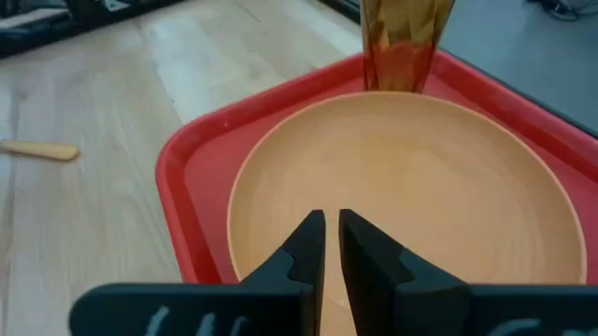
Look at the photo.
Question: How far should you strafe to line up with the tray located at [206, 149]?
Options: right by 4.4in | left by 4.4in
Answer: left by 4.4in

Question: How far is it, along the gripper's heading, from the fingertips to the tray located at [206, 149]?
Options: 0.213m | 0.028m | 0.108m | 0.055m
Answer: 0.213m

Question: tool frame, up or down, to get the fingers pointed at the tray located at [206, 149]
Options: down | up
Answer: down

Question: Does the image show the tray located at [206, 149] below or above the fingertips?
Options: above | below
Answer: above

